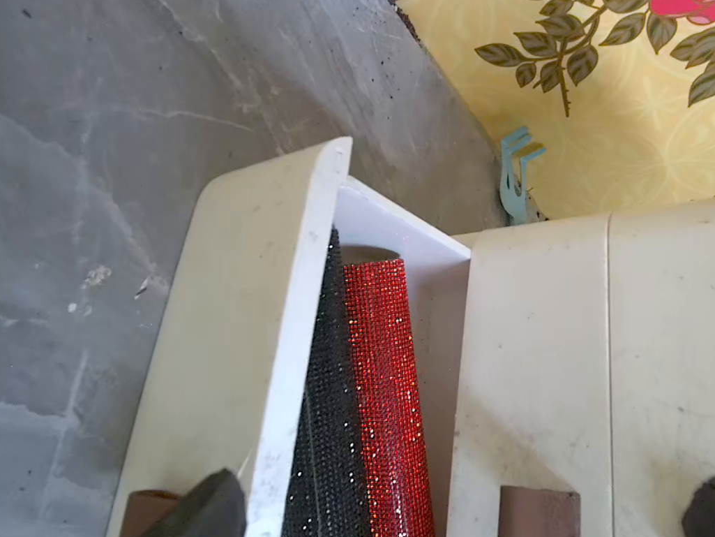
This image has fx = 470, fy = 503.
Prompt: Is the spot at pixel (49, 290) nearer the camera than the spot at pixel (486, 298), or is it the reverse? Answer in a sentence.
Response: The spot at pixel (49, 290) is nearer the lens.

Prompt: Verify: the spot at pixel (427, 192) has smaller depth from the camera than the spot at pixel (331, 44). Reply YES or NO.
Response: NO

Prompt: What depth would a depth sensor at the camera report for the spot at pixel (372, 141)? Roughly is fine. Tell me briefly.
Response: Roughly 320 mm from the viewpoint.

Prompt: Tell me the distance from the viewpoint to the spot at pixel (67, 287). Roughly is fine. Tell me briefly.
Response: 193 mm, roughly.

